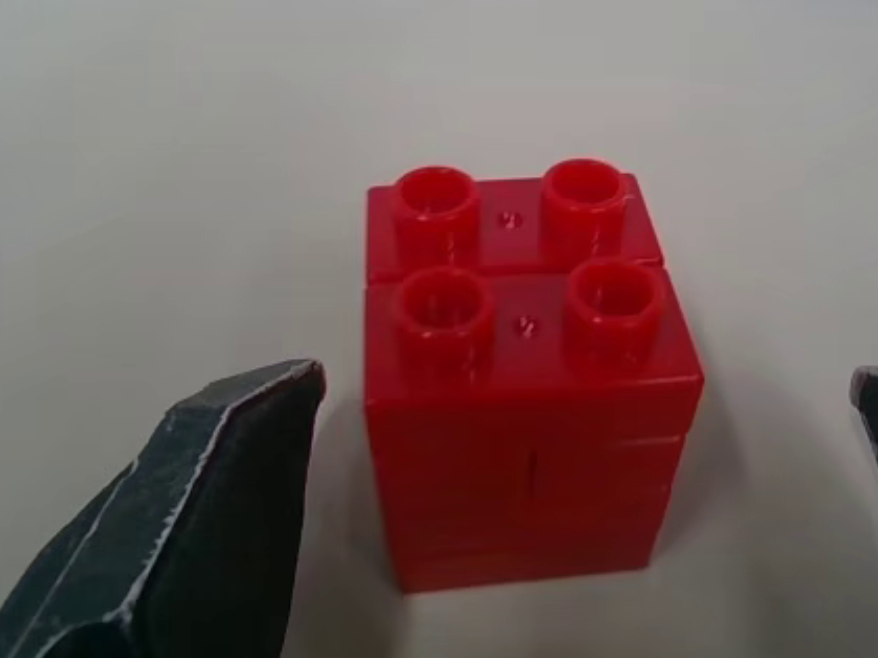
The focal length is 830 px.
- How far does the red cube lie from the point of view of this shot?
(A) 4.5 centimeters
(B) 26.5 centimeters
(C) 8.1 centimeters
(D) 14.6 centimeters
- C
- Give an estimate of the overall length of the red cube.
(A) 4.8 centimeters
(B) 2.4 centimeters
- A
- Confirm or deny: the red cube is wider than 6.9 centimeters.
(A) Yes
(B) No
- B
